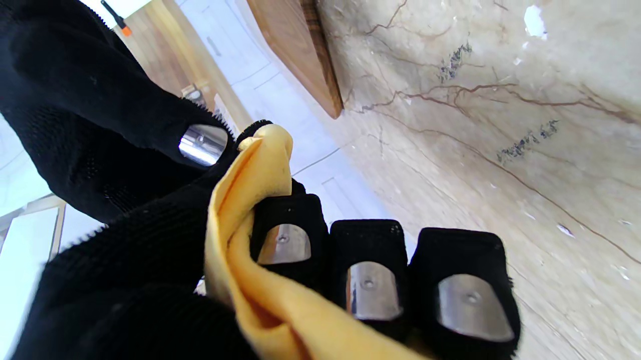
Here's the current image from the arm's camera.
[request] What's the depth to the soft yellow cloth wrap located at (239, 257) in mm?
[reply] 73 mm.
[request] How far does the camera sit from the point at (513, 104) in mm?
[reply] 125 mm.
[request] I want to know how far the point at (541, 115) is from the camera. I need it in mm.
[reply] 115 mm.
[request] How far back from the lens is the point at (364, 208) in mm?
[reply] 510 mm.
